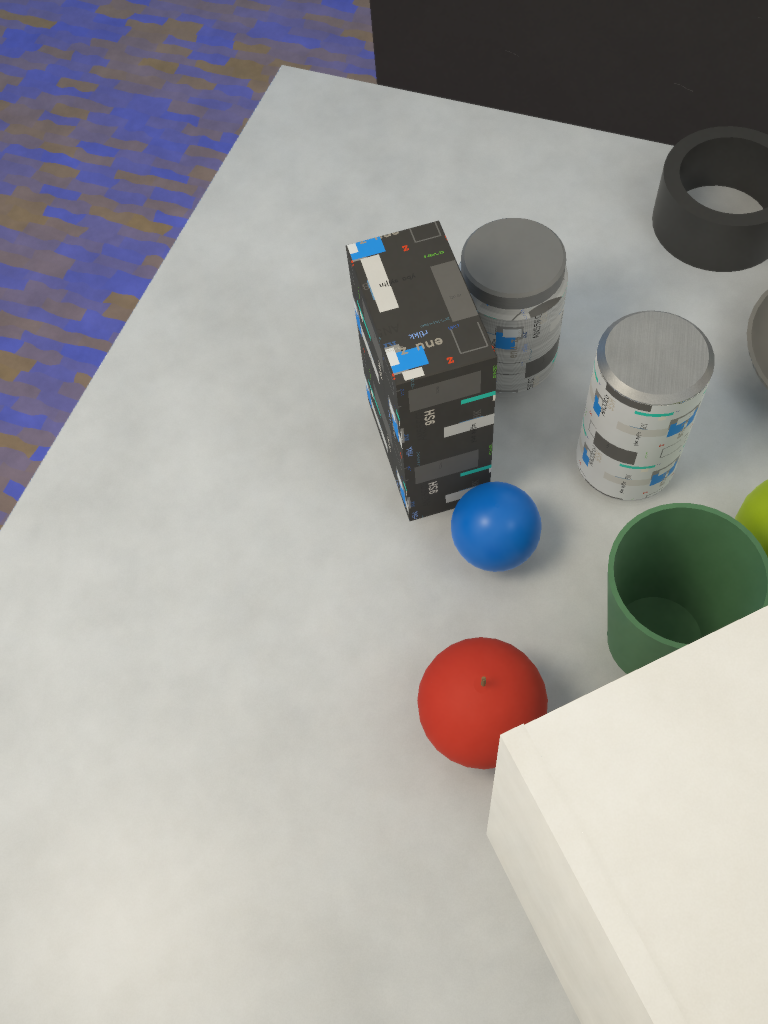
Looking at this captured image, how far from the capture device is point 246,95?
182.1cm

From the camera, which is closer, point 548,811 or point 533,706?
point 548,811

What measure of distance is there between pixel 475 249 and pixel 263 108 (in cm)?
33.3

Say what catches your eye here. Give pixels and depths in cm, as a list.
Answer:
- can (642, 403): 55.4 cm
- ball (496, 526): 59.5 cm

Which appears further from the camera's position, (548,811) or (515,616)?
(515,616)

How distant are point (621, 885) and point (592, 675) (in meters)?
0.264

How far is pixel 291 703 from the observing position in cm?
60.9

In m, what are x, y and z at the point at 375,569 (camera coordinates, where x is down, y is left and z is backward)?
(0.038, 0.006, -0.646)

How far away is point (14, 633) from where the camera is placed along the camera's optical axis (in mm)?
643

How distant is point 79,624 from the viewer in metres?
0.643

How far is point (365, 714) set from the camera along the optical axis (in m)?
0.603

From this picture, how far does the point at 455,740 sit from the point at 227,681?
16.0 centimetres

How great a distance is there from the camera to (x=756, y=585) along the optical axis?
531mm

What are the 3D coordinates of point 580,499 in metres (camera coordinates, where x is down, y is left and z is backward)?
(-0.008, -0.131, -0.660)

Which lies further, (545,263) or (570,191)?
(570,191)

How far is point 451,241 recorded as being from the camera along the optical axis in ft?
2.528

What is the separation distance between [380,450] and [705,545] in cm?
23.2

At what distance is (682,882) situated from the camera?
1.131 ft
